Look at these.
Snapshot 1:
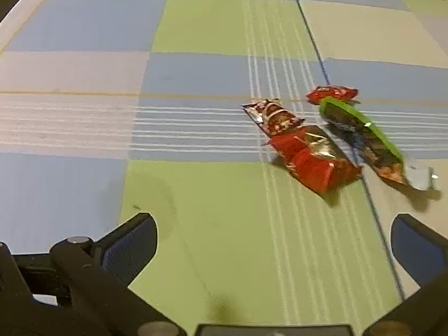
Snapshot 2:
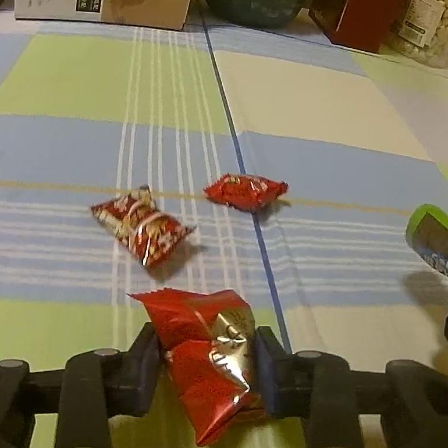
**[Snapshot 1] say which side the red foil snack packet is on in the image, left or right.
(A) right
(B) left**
A

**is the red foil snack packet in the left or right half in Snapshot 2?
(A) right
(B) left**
B

